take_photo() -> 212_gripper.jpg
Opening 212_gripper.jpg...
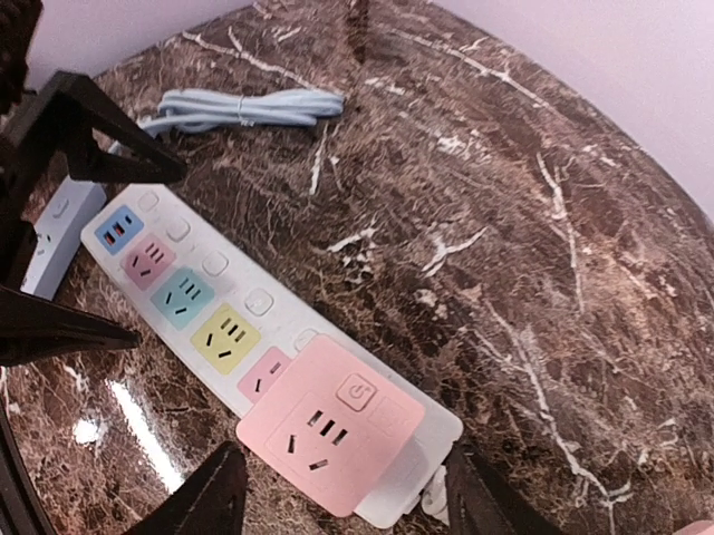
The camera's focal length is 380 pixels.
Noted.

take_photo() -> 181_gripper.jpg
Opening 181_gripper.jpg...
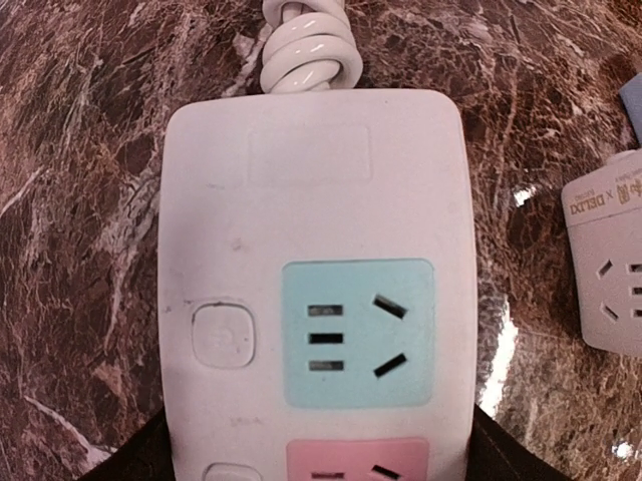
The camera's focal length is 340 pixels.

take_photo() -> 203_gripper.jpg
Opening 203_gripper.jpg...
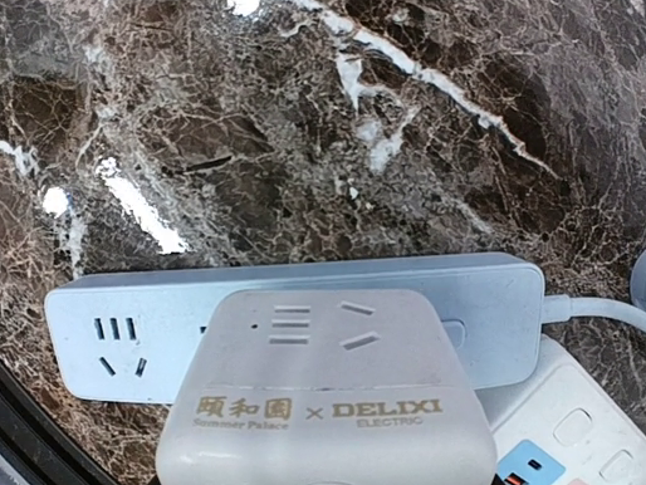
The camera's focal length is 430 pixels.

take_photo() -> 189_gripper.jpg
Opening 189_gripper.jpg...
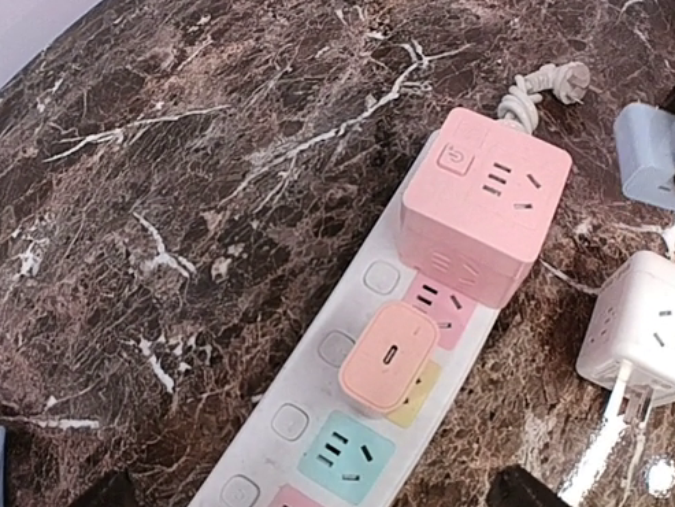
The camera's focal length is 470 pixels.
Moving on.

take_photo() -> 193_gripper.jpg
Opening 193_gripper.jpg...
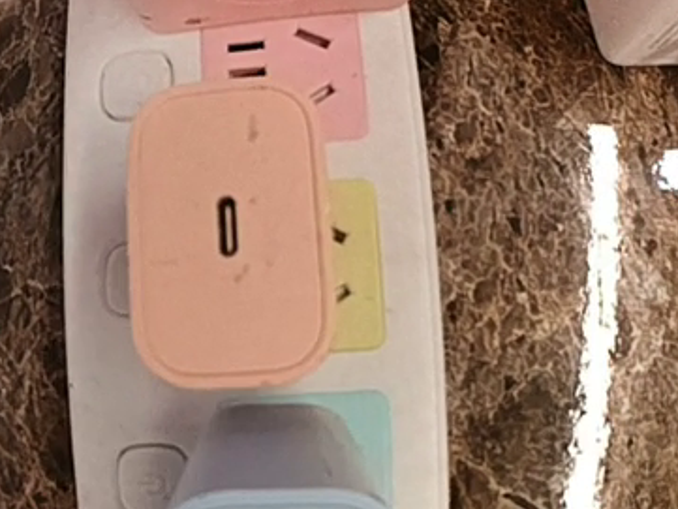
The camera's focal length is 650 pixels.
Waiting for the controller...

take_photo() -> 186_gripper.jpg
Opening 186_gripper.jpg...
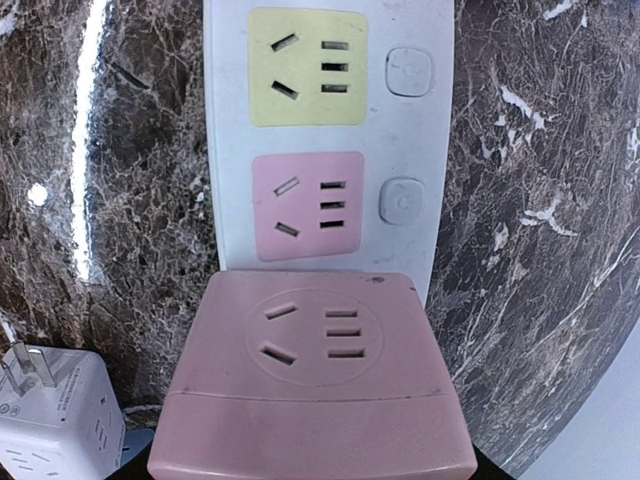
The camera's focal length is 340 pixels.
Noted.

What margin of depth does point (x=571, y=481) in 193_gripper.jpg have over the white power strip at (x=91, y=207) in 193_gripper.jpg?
2.3 cm
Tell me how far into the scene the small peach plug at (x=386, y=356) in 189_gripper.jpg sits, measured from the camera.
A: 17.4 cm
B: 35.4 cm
A
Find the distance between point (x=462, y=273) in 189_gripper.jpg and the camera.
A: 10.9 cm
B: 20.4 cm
B
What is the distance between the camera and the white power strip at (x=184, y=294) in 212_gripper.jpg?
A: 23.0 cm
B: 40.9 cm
A
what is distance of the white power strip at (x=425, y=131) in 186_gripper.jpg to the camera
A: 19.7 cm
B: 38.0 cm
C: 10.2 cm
C
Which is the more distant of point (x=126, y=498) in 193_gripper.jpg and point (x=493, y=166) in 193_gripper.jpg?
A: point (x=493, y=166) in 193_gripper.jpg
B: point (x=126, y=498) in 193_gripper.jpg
A
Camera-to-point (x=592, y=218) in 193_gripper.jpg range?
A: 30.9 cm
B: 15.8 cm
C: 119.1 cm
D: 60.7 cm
B
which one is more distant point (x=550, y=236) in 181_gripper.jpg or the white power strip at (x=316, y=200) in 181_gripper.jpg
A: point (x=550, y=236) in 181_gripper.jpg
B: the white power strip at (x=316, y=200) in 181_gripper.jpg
A
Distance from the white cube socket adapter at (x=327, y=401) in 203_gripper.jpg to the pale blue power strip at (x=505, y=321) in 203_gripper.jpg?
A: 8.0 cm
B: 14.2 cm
A
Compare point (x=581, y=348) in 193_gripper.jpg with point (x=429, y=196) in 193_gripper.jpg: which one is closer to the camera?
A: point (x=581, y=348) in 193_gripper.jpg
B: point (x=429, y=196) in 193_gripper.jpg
B
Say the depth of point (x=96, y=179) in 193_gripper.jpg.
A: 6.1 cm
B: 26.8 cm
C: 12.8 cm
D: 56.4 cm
C
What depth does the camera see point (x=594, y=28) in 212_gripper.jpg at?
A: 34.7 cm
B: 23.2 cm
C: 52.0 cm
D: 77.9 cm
A
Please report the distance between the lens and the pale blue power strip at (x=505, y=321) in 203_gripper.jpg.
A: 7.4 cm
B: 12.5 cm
B
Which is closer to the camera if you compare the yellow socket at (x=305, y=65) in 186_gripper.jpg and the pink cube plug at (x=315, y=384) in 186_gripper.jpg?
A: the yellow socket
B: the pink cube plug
B
